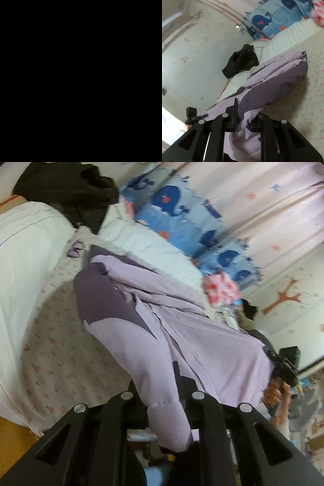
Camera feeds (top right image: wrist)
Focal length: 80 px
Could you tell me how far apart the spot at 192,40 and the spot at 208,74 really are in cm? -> 66.3
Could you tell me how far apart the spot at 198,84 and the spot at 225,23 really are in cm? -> 120.4
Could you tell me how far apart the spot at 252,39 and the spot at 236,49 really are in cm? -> 37.5
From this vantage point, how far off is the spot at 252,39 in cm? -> 118.8
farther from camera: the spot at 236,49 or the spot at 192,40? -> spot at 236,49
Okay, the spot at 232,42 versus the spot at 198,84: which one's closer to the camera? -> spot at 198,84
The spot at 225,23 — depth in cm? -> 113.5
